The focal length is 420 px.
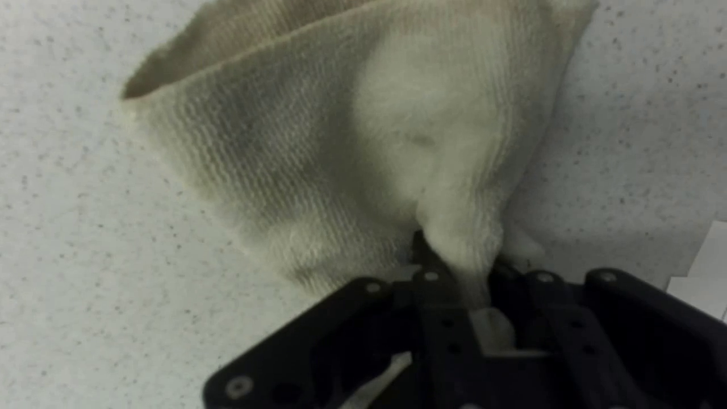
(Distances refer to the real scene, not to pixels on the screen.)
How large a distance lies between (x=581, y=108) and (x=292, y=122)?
0.351 feet

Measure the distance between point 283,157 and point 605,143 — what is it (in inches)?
4.83

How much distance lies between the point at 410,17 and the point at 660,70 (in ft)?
0.312

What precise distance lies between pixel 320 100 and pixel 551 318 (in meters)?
0.094

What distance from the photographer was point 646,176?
0.168m

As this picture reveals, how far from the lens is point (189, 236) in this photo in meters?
0.170

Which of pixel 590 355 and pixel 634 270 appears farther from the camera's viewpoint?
pixel 634 270

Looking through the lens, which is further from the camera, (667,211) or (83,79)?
(667,211)

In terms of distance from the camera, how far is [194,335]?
0.626 feet

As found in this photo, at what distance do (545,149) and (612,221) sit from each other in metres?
0.047

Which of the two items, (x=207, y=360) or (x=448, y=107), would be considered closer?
(x=448, y=107)

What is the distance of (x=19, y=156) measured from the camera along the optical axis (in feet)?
0.504

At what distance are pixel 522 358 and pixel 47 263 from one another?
0.606 ft

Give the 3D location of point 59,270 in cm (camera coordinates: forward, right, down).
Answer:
(17.4, -12.7, 2.7)

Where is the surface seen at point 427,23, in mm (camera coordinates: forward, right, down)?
(132, 20, -58)

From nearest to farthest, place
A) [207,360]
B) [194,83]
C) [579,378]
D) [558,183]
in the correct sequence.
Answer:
1. [579,378]
2. [194,83]
3. [558,183]
4. [207,360]

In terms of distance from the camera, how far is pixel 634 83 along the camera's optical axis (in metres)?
0.153

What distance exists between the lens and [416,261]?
0.157 metres

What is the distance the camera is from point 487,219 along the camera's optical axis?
135 millimetres

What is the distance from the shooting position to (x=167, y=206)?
164 mm

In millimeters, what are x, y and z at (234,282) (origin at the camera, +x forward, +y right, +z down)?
(180, -56, 33)

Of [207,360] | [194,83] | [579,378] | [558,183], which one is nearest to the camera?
[579,378]

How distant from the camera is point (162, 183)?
0.160 metres
